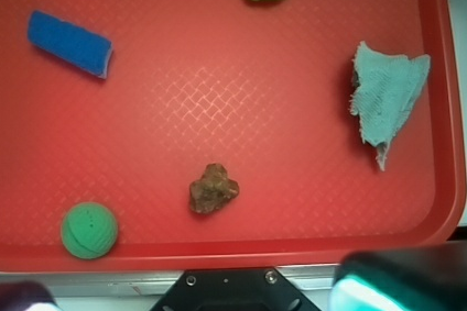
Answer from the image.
Would rotating the camera to the right push the blue cloth @ [386, 97] further from the centre of view? Format: JSON -> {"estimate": "no"}
If this photo were printed as a transparency, would the blue cloth @ [386, 97] appear on the right or left when viewed face-down? Format: JSON -> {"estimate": "left"}
